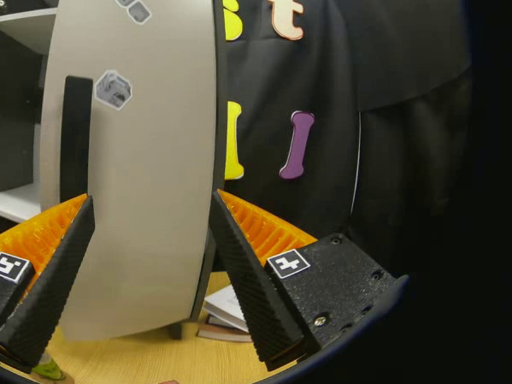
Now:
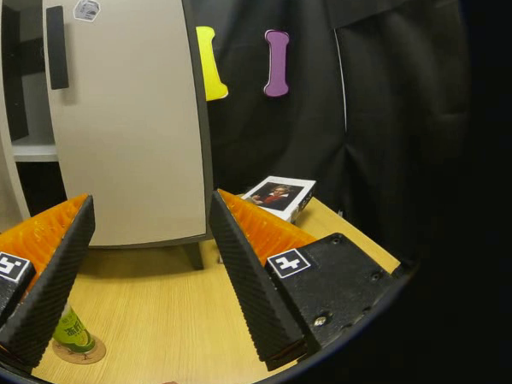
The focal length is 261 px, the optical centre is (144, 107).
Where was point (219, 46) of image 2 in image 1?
[243, 125]
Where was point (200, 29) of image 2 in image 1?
[229, 104]
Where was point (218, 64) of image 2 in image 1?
[239, 144]
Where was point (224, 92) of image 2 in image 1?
[240, 173]
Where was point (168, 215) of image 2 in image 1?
[147, 303]
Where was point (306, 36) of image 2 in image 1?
[331, 119]
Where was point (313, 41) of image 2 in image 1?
[336, 125]
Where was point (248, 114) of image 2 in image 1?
[259, 195]
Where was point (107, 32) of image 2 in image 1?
[121, 126]
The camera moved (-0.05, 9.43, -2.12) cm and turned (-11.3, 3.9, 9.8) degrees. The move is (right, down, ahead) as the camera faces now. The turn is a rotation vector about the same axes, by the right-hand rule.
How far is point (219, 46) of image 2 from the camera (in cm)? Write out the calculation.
Match in image 1: (243, 125)
Lens distortion: too large to triangulate
Estimated depth ≈ 84.0 cm
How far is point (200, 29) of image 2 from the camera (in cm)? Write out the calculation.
Match in image 1: (229, 104)
Lens distortion: too large to triangulate
Estimated depth ≈ 83.4 cm
